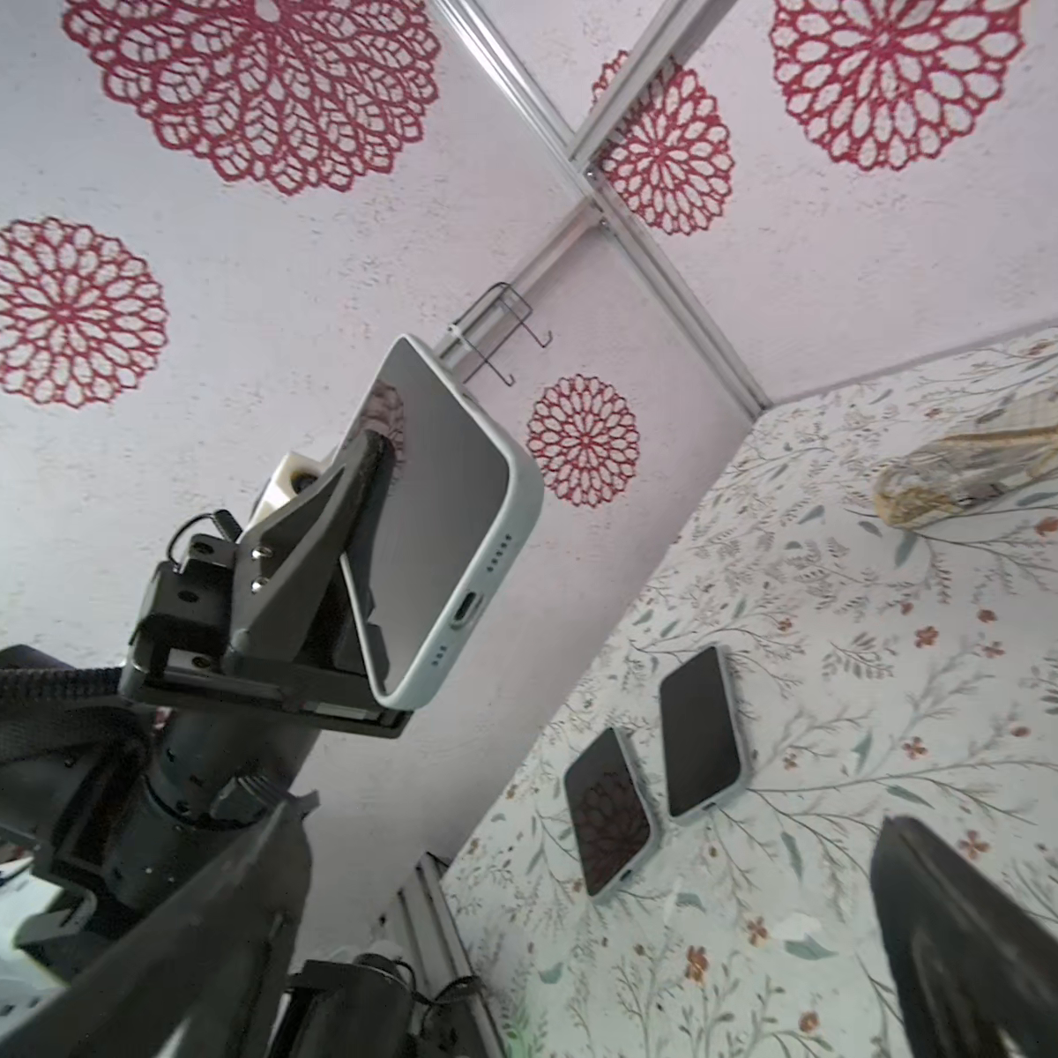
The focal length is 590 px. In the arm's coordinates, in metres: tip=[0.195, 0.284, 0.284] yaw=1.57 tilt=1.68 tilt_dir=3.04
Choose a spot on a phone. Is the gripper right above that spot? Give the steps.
Phone: pixel (697, 696)
Going straight down, the gripper lands: below the picture
Gap right in the picture: about -0.092 m
Gap up in the picture: about 0.371 m
Picture right, in the arm's axes = (cos(yaw), sin(yaw)) = (cos(1.57), sin(1.57)) = (0.001, 1.000)
Picture up, in the arm's axes = (-sin(yaw), cos(yaw)) = (-1.000, 0.001)
Move = gap right * picture right + gap up * picture up = -0.092 * (0.001, 1.000) + 0.371 * (-1.000, 0.001) = (-0.371, -0.092) m
New position = tip + move = (0.195, 0.284) + (-0.371, -0.092) = (-0.176, 0.192) m
Length of the move = sqrt((-0.371)^2 + (-0.092)^2) = 0.382 m
Lined up (within 0.02 m)? 0.382 >= 0.02, so no
